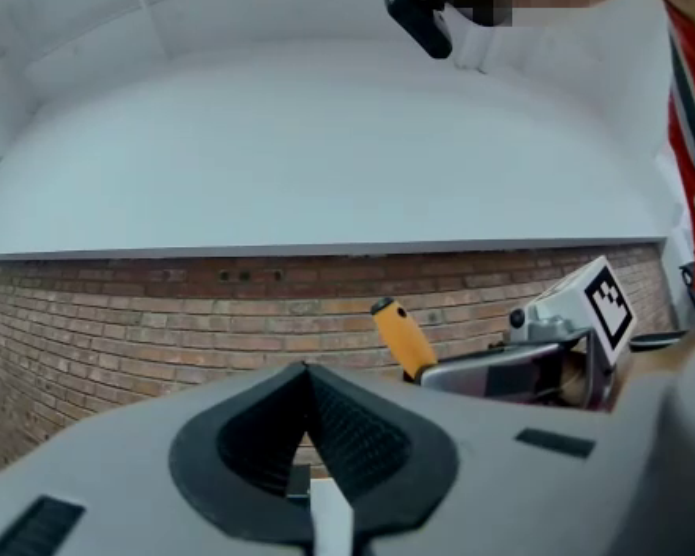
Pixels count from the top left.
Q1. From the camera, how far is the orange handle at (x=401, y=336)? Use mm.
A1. 172 mm or so.

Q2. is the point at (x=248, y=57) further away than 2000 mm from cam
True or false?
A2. False

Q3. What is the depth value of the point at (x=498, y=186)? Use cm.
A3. Roughly 91.5 cm.

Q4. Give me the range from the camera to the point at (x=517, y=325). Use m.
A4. Looks like 0.209 m.

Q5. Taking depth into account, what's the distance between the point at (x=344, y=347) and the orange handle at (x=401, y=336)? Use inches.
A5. The distance is about 25.0 in.

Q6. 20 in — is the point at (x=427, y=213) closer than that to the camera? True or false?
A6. False

